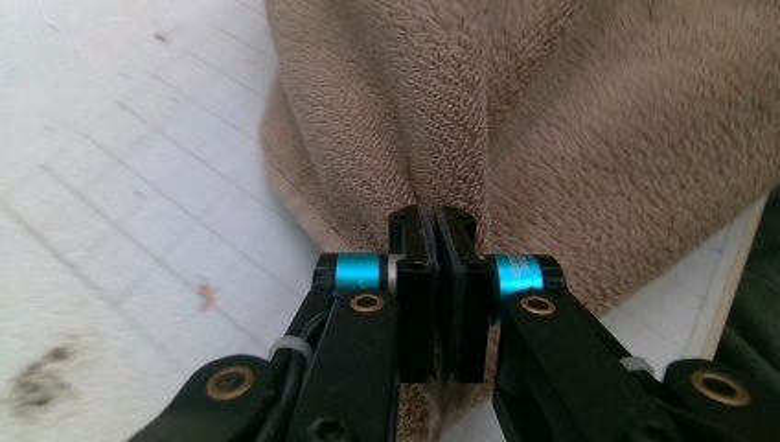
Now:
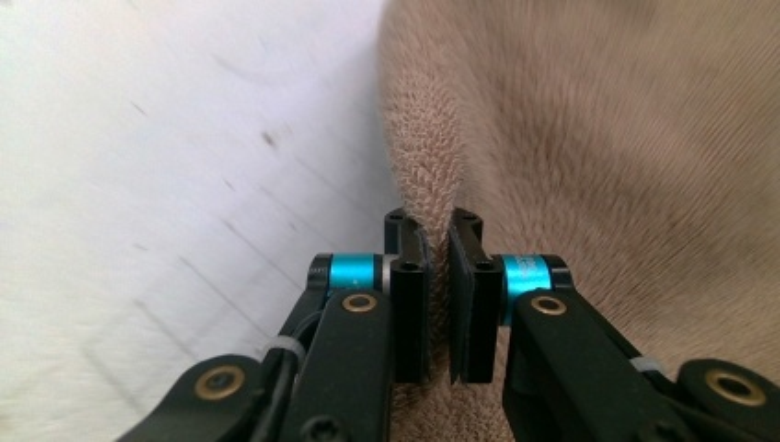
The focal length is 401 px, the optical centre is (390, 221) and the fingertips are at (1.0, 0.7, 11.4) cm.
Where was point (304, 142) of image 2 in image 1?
[191, 36]
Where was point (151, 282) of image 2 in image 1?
[54, 151]
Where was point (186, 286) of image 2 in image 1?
[86, 153]
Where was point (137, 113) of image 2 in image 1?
[49, 29]
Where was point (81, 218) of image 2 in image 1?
out of view
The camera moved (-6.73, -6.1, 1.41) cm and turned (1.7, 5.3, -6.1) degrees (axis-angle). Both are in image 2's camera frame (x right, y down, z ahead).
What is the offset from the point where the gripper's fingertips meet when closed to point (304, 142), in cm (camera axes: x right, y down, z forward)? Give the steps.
Match in image 1: (191, 36)
Lens distortion: small
Without the rotation = (191, 36) rotated by (-1.7, -5.3, 6.1) degrees = (167, 19)
Disparity in x = 167 - 304 = -137 px
Pixels from centre = 167 - 390 = -223 px
Depth = (focal length * move right - pixels from centre * move ahead) / disparity = (401 * (-6.73) - (-223) * 1.41) / (-137) = (-2698.73 - (-314.43)) / (-137) = -2384.3 / (-137) = 17.4 cm
Right of the camera = (x - centre x) * depth / focal length = (304 - 390) * 17.4 / 401 = -3.7 cm
Down from the camera = (y - centre y) * depth / focal length = (142 - 221) * 17.4 / 401 = -3.4 cm
Offset = (right, down, depth) - fingertips = (-3.7, -3.4, 17.4) - (1.0, 0.7, 11.4) = (-4.7, -4.1, 6.0) cm
Between the fingers? no
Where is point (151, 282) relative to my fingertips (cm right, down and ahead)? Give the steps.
Match in image 1: (54, 151)
Lens distortion: small
Without the rotation = (54, 151) rotated by (-1.7, -5.3, 6.1) degrees = (-2, 117)
Disparity in y = 117 - 282 = -165 px
Pixels from centre = 117 - 221 = -104 px
Depth = (focal length * move down - pixels from centre * move ahead) / disparity = (401 * (-6.1) - (-104) * 1.41) / (-165) = (-2446.1 - (-146.64)) / (-165) = -2299.46 / (-165) = 13.9 cm
Right of the camera = (x - centre x) * depth / focal length = (151 - 390) * 13.9 / 401 = -8.3 cm
Down from the camera = (y - centre y) * depth / focal length = (282 - 221) * 13.9 / 401 = 2.1 cm
Offset = (right, down, depth) - fingertips = (-8.3, 2.1, 13.9) - (1.0, 0.7, 11.4) = (-9.3, 1.4, 2.5) cm
Between the fingers? no
